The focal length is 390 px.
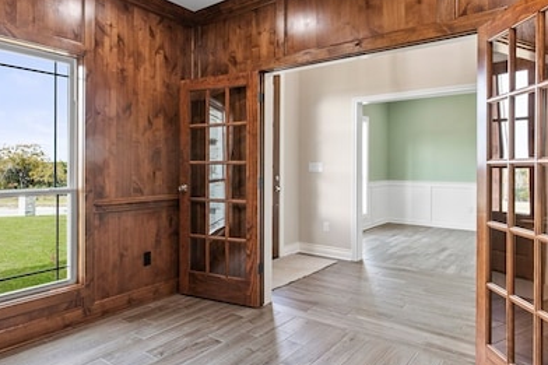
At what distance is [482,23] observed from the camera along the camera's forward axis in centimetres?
244

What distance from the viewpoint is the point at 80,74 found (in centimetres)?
288

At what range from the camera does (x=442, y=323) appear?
324cm

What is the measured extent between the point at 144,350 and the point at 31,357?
712 millimetres

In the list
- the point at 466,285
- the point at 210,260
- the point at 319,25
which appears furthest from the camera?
the point at 466,285

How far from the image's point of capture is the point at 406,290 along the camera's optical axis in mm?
4065

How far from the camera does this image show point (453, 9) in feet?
8.30

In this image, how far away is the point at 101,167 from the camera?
303cm

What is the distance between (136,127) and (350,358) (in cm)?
243

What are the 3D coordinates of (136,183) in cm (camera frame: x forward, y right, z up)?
(334, -123, -1)

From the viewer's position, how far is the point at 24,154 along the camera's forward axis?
3.23m

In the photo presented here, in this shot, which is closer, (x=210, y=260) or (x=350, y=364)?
(x=350, y=364)

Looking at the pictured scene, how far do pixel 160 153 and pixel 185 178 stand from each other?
1.11 ft

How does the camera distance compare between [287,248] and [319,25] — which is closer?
[319,25]

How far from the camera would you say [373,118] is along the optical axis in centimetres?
809

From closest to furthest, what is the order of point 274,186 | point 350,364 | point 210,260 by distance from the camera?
1. point 350,364
2. point 210,260
3. point 274,186

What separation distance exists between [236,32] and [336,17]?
3.19 ft

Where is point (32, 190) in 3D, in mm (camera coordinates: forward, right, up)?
(2639, -1745, -62)

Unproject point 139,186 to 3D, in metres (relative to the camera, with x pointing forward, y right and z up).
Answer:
(3.37, -1.21, -0.04)

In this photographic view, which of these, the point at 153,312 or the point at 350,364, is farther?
the point at 153,312

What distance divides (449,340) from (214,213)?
2065mm

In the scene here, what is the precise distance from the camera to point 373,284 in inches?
166

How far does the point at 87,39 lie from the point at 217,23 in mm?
1247
